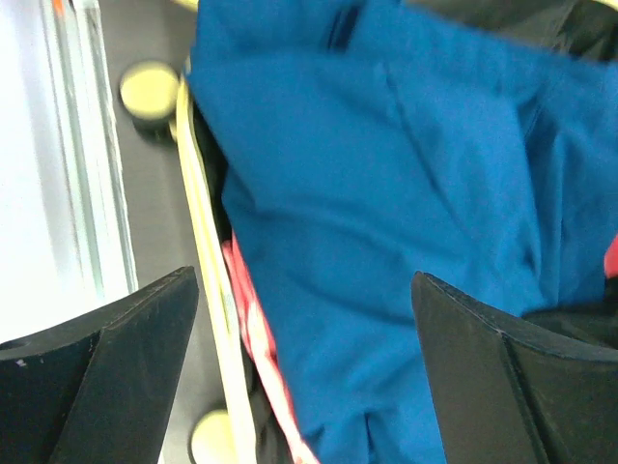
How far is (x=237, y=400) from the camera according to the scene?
0.825ft

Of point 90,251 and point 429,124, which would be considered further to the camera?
point 90,251

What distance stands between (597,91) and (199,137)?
0.302 m

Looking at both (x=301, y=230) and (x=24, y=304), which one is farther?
(x=24, y=304)

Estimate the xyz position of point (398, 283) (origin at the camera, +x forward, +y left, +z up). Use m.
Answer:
(0.259, -0.061, -0.034)

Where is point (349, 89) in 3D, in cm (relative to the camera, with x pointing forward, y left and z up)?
(28.7, -3.0, 11.0)

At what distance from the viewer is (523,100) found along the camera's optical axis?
0.974ft

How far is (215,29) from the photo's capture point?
0.858 ft

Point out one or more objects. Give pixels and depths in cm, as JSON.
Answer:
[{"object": "blue garment", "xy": [386, 193], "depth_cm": 27.6}]

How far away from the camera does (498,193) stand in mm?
267

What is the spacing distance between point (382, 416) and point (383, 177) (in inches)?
6.38

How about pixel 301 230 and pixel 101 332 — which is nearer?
pixel 101 332

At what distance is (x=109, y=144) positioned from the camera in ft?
1.168

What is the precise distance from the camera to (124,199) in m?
0.358

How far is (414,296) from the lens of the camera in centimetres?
14.5

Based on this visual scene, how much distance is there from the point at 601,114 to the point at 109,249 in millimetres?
431

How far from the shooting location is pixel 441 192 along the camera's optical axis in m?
0.279

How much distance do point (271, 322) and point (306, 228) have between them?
0.069 meters
